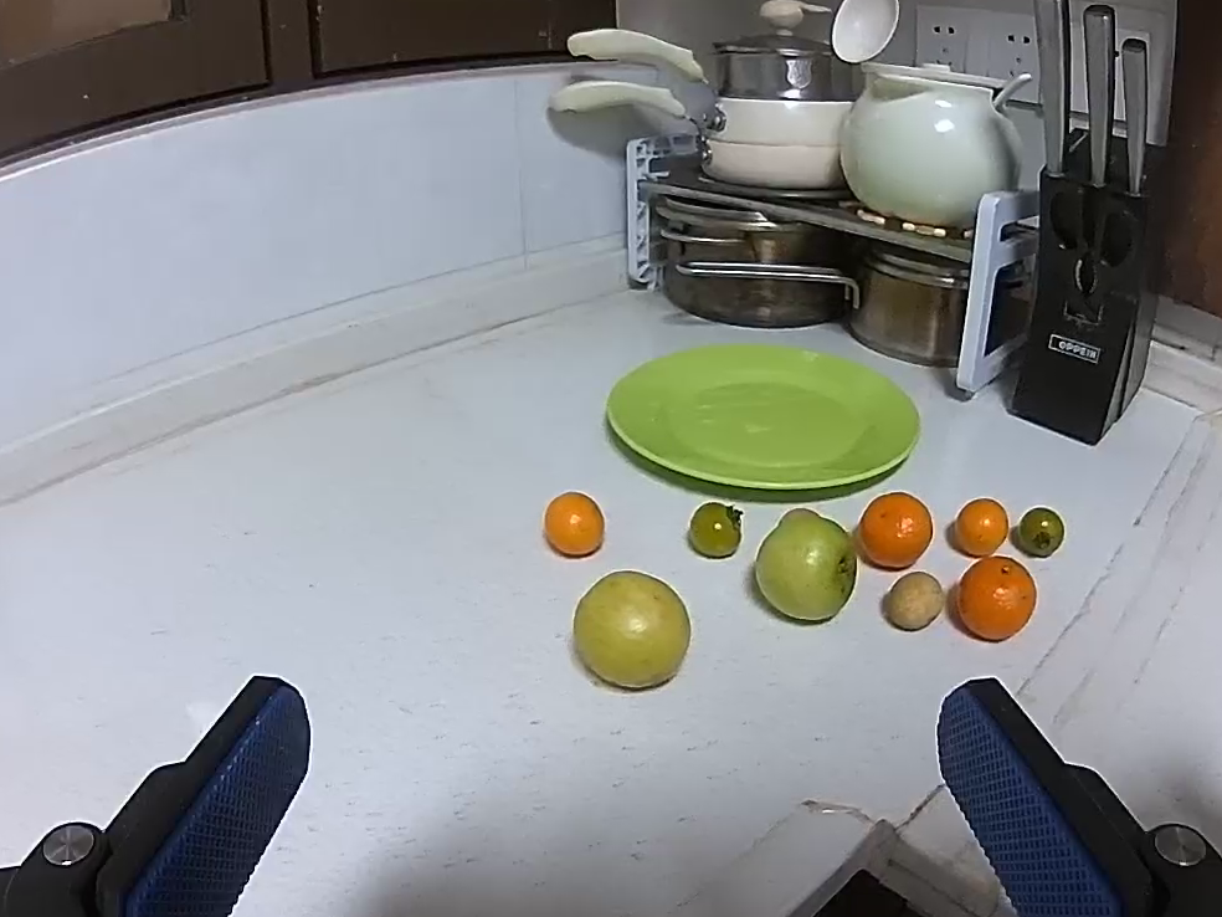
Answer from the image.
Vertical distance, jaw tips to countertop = 156 mm
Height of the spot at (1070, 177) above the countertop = 196 mm
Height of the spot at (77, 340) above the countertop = 100 mm
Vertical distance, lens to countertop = 252 mm
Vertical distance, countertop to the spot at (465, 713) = 0 mm
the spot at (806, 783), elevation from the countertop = 0 mm
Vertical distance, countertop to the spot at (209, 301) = 95 mm
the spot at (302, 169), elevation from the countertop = 185 mm
